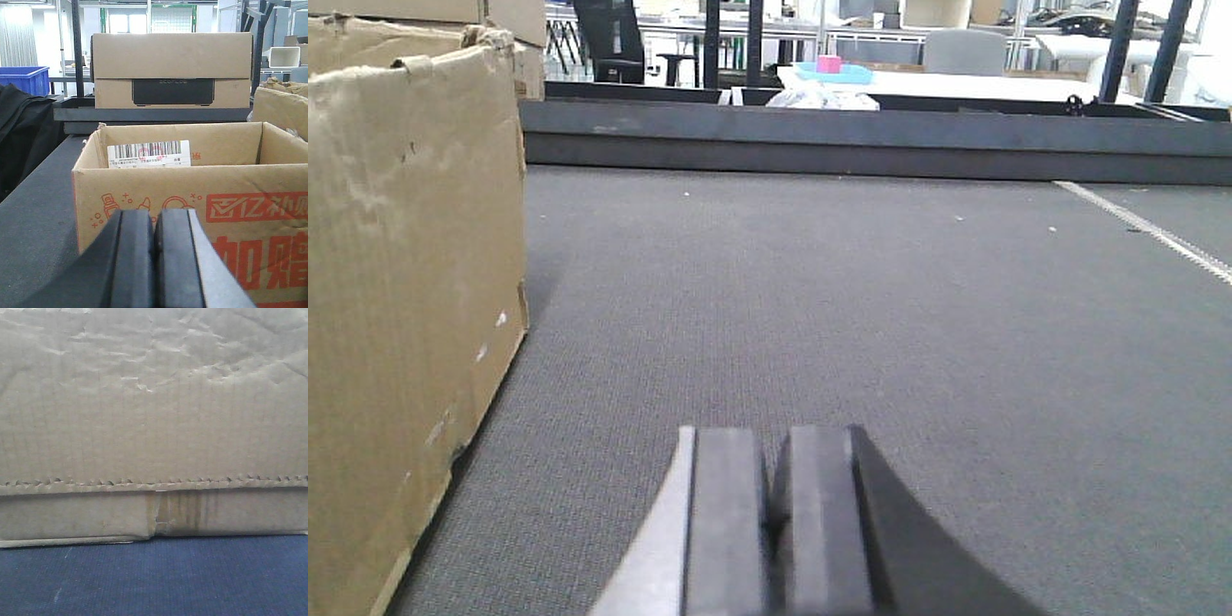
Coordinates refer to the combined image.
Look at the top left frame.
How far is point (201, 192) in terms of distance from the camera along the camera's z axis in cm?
24.7

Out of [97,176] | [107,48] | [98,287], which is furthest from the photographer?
[107,48]

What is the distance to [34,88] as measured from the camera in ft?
5.013

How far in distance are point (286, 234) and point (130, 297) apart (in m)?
0.227

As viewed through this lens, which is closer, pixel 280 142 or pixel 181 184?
pixel 181 184

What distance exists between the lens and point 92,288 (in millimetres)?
67

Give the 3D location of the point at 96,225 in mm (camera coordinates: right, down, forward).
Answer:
(-46, 58, 261)

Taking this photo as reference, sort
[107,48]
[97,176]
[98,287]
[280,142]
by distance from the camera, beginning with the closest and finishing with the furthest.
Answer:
[98,287] < [97,176] < [280,142] < [107,48]

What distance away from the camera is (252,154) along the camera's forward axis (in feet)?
1.302

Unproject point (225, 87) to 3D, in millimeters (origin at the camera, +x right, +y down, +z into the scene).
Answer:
(209, -194, 915)

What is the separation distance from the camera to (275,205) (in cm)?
25.2

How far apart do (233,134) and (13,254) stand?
0.301m

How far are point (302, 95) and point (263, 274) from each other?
264mm

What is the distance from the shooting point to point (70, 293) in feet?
0.213

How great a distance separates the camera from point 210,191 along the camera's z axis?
247mm

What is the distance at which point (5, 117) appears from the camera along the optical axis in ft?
3.452

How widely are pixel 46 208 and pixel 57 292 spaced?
1.505 feet

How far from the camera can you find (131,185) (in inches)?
9.74

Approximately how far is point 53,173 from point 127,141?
0.316 m

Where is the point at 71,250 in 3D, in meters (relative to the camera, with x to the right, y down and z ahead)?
(-0.100, 0.117, 0.389)

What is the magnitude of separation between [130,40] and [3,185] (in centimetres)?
66.1

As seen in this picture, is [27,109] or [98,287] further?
[27,109]

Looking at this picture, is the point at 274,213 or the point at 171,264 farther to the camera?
the point at 274,213
